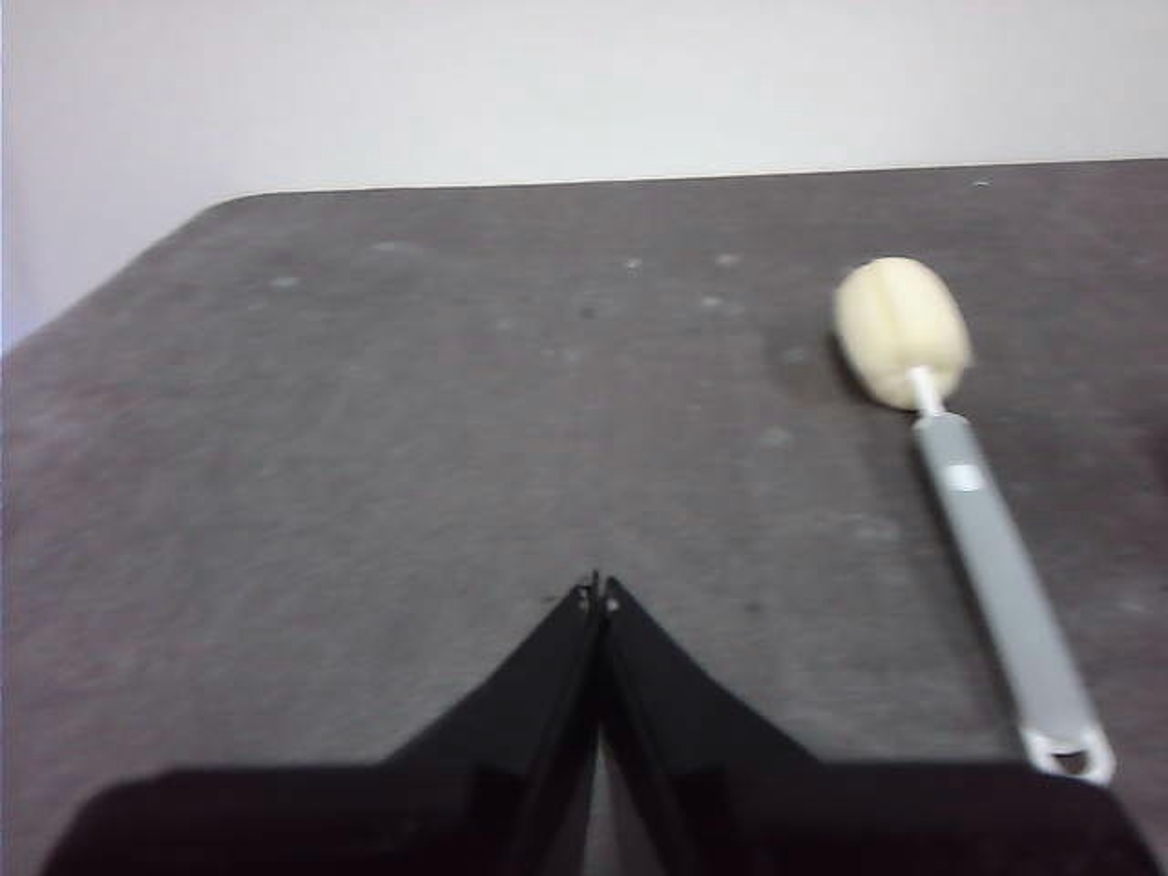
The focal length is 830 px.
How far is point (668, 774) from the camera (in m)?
0.08
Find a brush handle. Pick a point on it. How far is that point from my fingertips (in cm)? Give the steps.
Where the fingertips would meet: at (596, 606), depth ≈ 13.3 cm
Brush handle: at (1055, 716), depth ≈ 23.6 cm
Forward = object depth - fingertip depth = 23.6 - 13.3 = 10.3 cm
Right of the fingertips ≈ 13.0 cm
Down from the fingertips ≈ 5.2 cm
Distance = sqrt(forward^2 + right^2 + down^2) = sqrt(10.3^2 + 13.0^2 + 5.2^2) = 17.4 cm
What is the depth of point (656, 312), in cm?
50.1
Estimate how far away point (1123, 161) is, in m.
0.70
